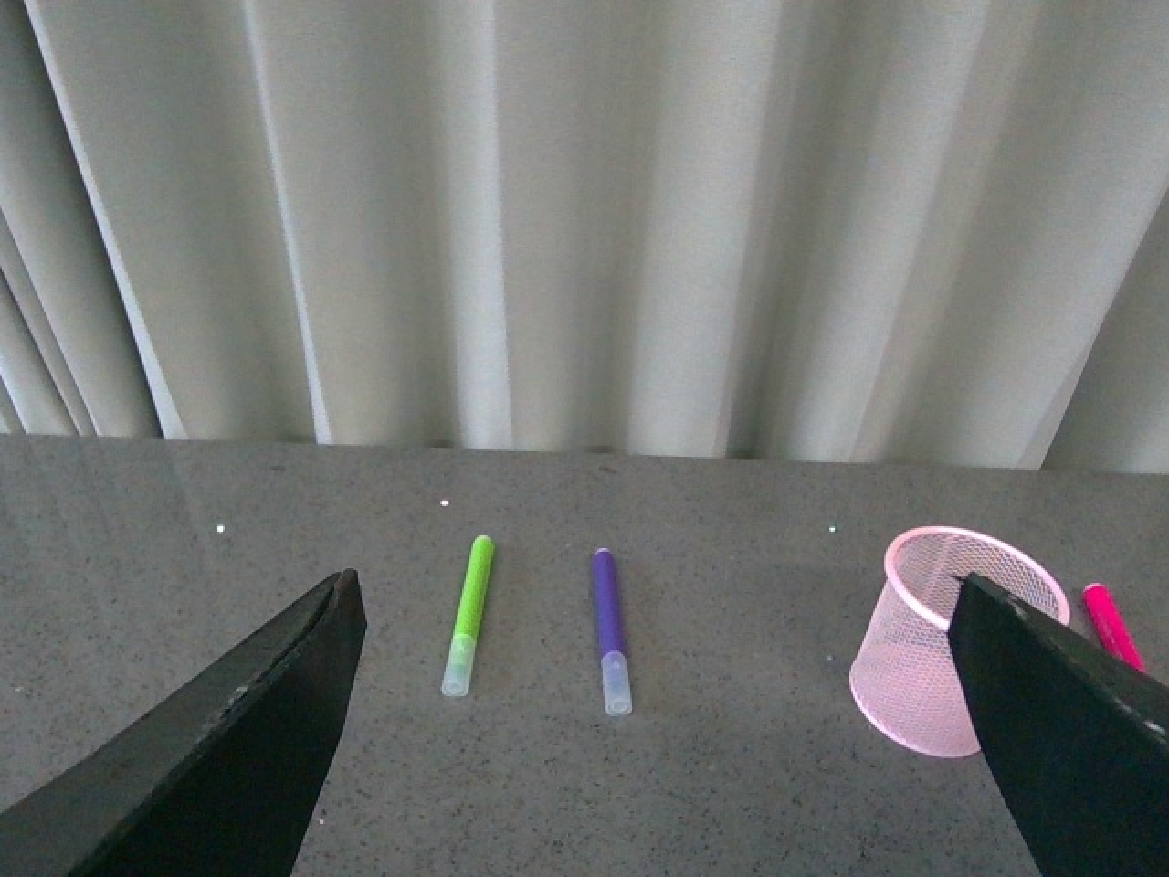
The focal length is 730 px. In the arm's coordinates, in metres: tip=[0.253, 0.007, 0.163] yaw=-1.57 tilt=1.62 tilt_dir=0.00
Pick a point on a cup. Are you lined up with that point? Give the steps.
Cup: at (905, 667)
Where the gripper would land, going straight down: below the picture
Offset right in the picture ≈ 0.165 m
Offset up in the picture ≈ 0.202 m
Picture right, in the arm's axes = (cos(yaw), sin(yaw)) = (cos(-1.57), sin(-1.57)) = (0.001, -1.000)
Picture up, in the arm's axes = (-sin(yaw), cos(yaw)) = (1.000, 0.001)
Move = offset right × picture right + offset up × picture up = 0.165 × (0.001, -1.000) + 0.202 × (1.000, 0.001) = (0.202, -0.165) m
New position = tip + move = (0.253, 0.007) + (0.202, -0.165) = (0.455, -0.158) m
Length of the move = √(0.202² + (-0.165)²) = 0.261 m
Lined up (within 0.02 m)? 0.261 ≥ 0.02, so no
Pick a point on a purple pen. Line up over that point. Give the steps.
Purple pen: at (610, 627)
Where the gripper would land, going straight down: below the picture
Offset right in the picture ≈ 0.016 m
Offset up in the picture ≈ 0.279 m
Picture right, in the arm's axes = (cos(yaw), sin(yaw)) = (cos(-1.57), sin(-1.57)) = (0.001, -1.000)
Picture up, in the arm's axes = (-sin(yaw), cos(yaw)) = (1.000, 0.001)
Move = offset right × picture right + offset up × picture up = 0.016 × (0.001, -1.000) + 0.279 × (1.000, 0.001) = (0.279, -0.016) m
New position = tip + move = (0.253, 0.007) + (0.279, -0.016) = (0.532, -0.009) m
Length of the move = √(0.279² + (-0.016)²) = 0.279 m
Already lined up (within 0.02 m)? 0.279 ≥ 0.02, so no
